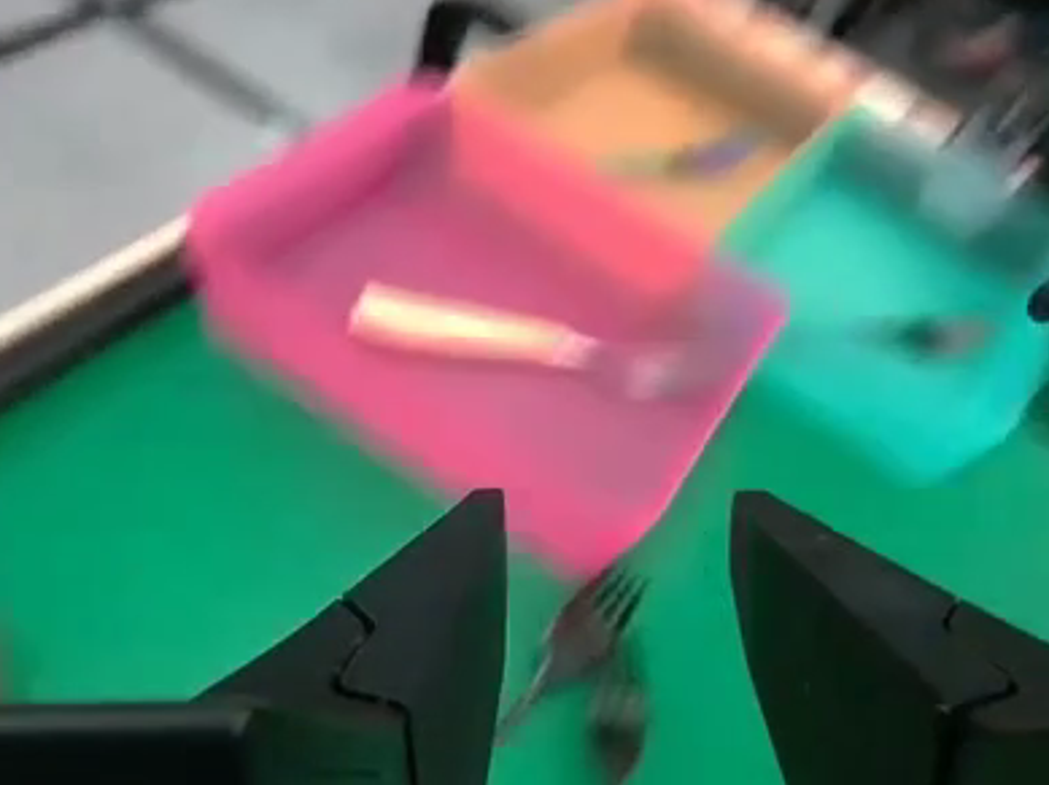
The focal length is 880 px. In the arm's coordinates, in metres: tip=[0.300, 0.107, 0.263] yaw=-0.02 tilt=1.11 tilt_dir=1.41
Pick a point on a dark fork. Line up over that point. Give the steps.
Dark fork: pixel (594, 616)
Where the gripper would land: below the image
Gap right in the image ~ 0.083 m
Gap up in the image ~ 0.125 m
Image right, in the arm's axes = (cos(yaw), sin(yaw)) = (cos(-0.02), sin(-0.02)) = (1.000, -0.020)
Image up, in the arm's axes = (-sin(yaw), cos(yaw)) = (0.020, 1.000)
Move = gap right * image right + gap up * image up = 0.083 * (1.000, -0.020) + 0.125 * (0.020, 1.000) = (0.086, 0.123) m
Goal = tip + move = (0.300, 0.107) + (0.086, 0.123) = (0.386, 0.230) m
Distance to move = sqrt(0.086**2 + 0.123**2) = 0.150 m
Lined up before moving (within 0.02 m)? 0.150 >= 0.02, so no
